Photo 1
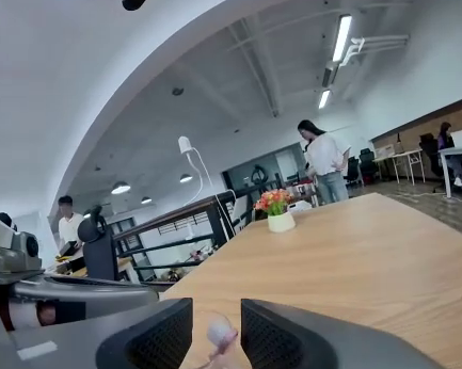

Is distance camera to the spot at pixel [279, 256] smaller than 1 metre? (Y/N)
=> Y
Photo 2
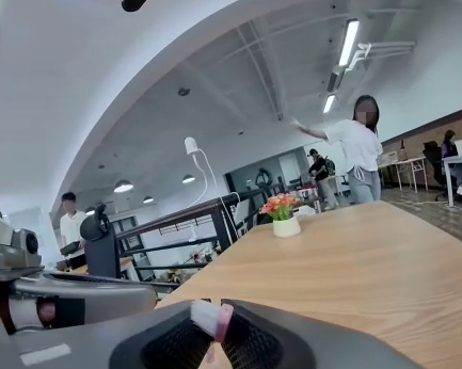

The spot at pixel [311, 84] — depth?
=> approximately 3.86 metres
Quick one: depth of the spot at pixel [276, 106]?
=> approximately 4.52 metres
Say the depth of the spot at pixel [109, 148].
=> approximately 3.45 metres
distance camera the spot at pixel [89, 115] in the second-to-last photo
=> approximately 1.30 metres
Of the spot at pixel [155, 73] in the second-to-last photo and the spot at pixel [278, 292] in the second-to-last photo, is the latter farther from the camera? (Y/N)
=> N
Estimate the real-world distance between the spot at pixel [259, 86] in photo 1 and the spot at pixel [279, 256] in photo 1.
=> approximately 4.30 metres
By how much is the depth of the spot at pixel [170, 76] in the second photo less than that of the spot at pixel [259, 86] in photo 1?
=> 1.24 metres
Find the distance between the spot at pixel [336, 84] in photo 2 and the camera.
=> approximately 3.01 metres
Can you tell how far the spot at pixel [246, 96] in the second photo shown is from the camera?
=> approximately 3.88 metres
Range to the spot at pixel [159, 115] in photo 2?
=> approximately 3.35 metres
